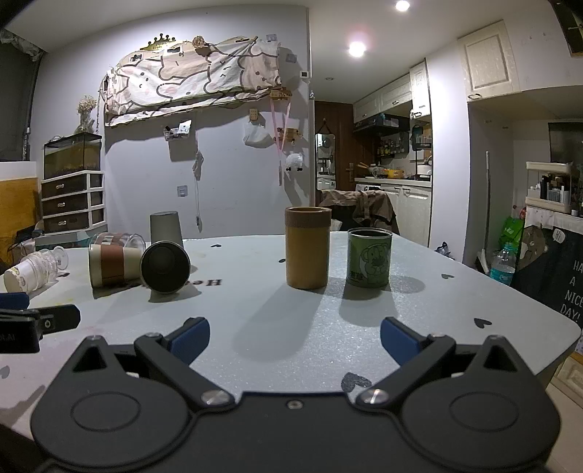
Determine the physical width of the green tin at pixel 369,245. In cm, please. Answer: approximately 6.8 cm
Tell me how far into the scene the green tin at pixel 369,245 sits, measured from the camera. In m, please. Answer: approximately 0.402 m
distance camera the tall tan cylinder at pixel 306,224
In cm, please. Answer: approximately 39.8 cm
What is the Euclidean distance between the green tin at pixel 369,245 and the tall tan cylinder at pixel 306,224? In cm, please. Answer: approximately 10.1 cm
